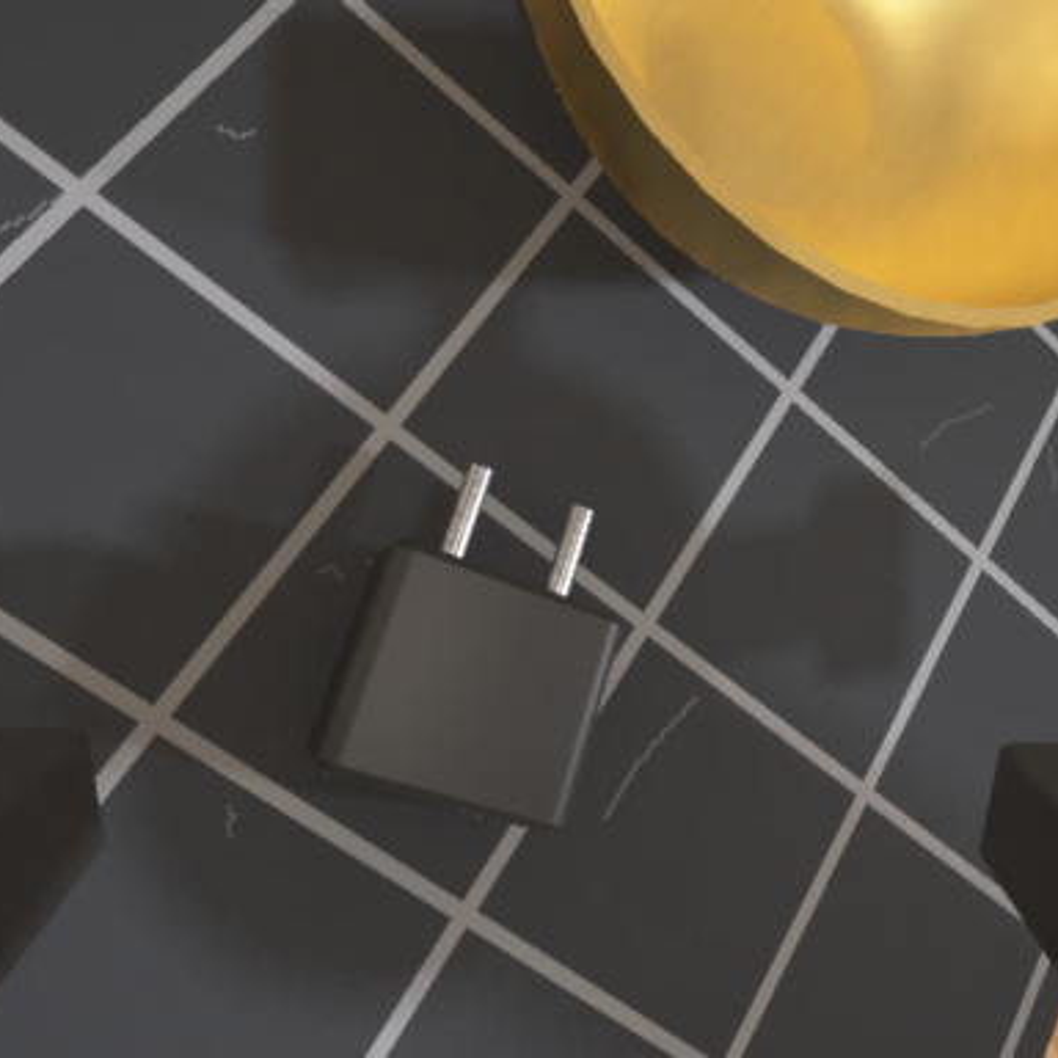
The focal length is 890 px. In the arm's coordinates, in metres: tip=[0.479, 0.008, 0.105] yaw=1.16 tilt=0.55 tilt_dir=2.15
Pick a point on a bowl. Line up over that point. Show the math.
Bowl: at (899, 144)
Where the gripper would land: (479, 758)
Gap right in the picture ~ 0.095 m
Gap up in the picture ~ 0.130 m
Picture right, in the arm's axes = (cos(yaw), sin(yaw)) = (cos(1.16), sin(1.16)) = (0.399, 0.917)
Picture up, in the arm's axes = (-sin(yaw), cos(yaw)) = (-0.917, 0.399)
Move = gap right * picture right + gap up * picture up = 0.095 * (0.399, 0.917) + 0.130 * (-0.917, 0.399) = (-0.081, 0.139) m
New position = tip + move = (0.479, 0.008) + (-0.081, 0.139) = (0.398, 0.147) m
Length of the move = sqrt((-0.081)**2 + 0.139**2) = 0.161 m
Lined up already (within 0.02 m)? 0.161 >= 0.02, so no
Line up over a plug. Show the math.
Plug: at (469, 676)
Where the gripper would land: (479, 758)
Gap right in the picture ~ -0.002 m
Gap up in the picture ~ 0.012 m
Picture right, in the arm's axes = (cos(yaw), sin(yaw)) = (cos(1.16), sin(1.16)) = (0.399, 0.917)
Picture up, in the arm's axes = (-sin(yaw), cos(yaw)) = (-0.917, 0.399)
Move = gap right * picture right + gap up * picture up = -0.002 * (0.399, 0.917) + 0.012 * (-0.917, 0.399) = (-0.012, 0.003) m
New position = tip + move = (0.479, 0.008) + (-0.012, 0.003) = (0.467, 0.011) m
Length of the move = sqrt((-0.012)**2 + 0.003**2) = 0.012 m
Lined up already (within 0.02 m)? 0.012 < 0.02, so yes
